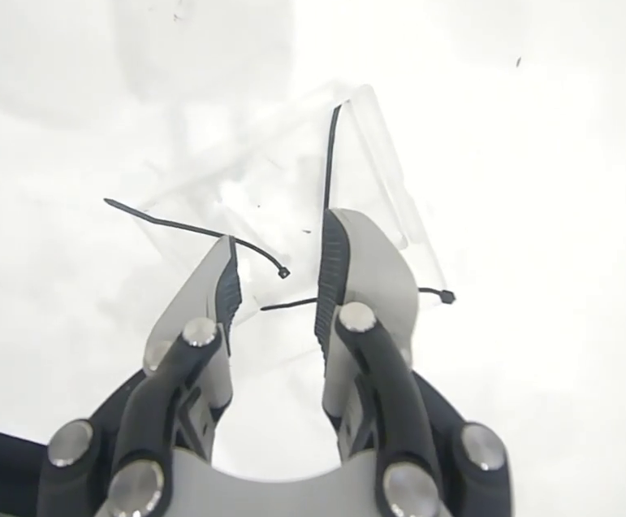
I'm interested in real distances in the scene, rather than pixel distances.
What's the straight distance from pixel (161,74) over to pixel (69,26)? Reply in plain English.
Roughly 3.7 centimeters.

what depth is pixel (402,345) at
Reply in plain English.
Pixel (402,345) sits about 9.1 centimeters away.

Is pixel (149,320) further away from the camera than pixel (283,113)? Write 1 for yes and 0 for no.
1

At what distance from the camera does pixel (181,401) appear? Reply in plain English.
7.3 centimeters or so.

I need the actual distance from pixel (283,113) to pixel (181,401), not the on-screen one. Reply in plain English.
Best guess: 12.3 centimeters.

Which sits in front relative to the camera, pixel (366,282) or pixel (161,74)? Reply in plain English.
I'd say pixel (366,282).

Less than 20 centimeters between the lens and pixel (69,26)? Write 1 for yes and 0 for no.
1

